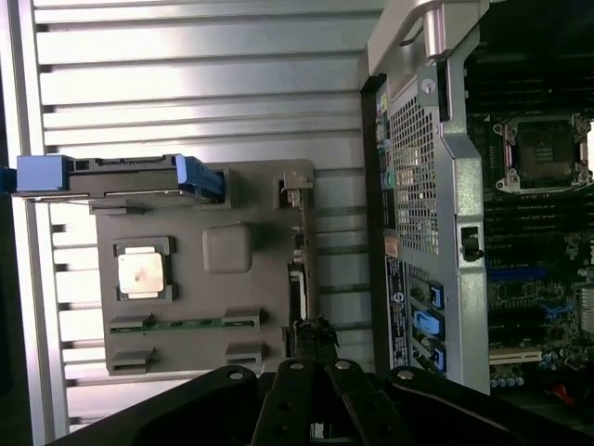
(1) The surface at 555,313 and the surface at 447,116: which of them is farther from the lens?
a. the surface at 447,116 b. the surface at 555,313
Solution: b
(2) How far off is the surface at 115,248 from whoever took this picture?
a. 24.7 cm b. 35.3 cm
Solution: b
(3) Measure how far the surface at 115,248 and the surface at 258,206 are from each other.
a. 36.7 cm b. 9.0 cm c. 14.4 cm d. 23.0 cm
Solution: c
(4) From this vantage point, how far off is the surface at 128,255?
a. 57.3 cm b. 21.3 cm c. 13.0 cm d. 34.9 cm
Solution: d
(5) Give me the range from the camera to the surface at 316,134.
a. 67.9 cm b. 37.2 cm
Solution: b
